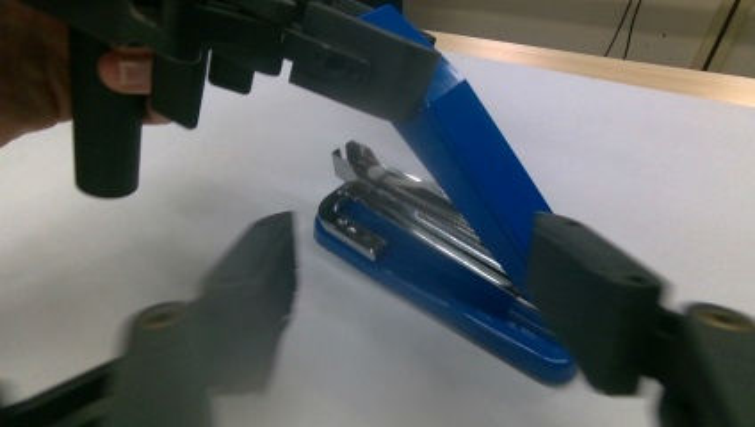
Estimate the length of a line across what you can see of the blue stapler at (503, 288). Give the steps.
True size ≈ 10.2 cm
Edges: (403, 173), (574, 371)
Size in the image = √((574 - 403)² + (371 - 173)²) = 262 px
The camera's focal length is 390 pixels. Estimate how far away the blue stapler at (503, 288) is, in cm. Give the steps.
Distance from the camera = focal length · true size / size in the image = 390 · 10.2 / 262 = 15.2 cm
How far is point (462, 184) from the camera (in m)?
0.130
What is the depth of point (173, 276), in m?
0.192
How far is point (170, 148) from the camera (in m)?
0.288
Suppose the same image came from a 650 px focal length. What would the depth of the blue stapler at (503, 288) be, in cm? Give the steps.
Distance from the camera = focal length · true size / size in the image = 650 · 10.2 / 262 = 25.3 cm
